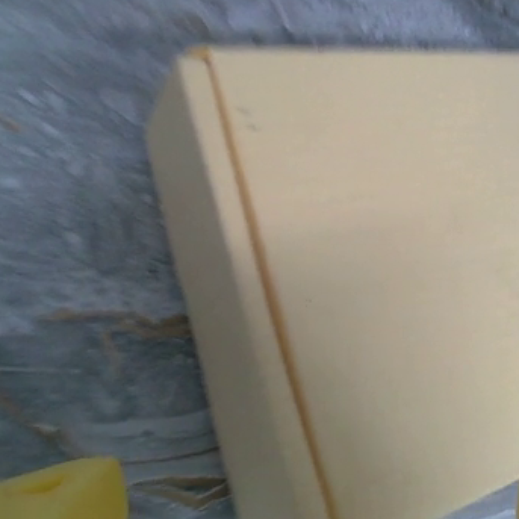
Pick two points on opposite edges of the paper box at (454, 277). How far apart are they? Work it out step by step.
Physical size ≈ 10.1 cm
Edges: (399, 52), (505, 482)
Size in pixels = √((505 - 399)² + (482 - 52)²) = 443 px
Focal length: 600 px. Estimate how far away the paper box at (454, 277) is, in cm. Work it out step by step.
Distance from the camera = focal length · physical size / size in pixels = 600 · 10.1 / 443 = 13.7 cm
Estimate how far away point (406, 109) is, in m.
0.139
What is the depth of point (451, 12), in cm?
21.9
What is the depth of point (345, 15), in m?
0.195
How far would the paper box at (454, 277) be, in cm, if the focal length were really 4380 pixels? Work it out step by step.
Distance from the camera = focal length · physical size / size in pixels = 4380 · 10.1 / 443 = 99.9 cm
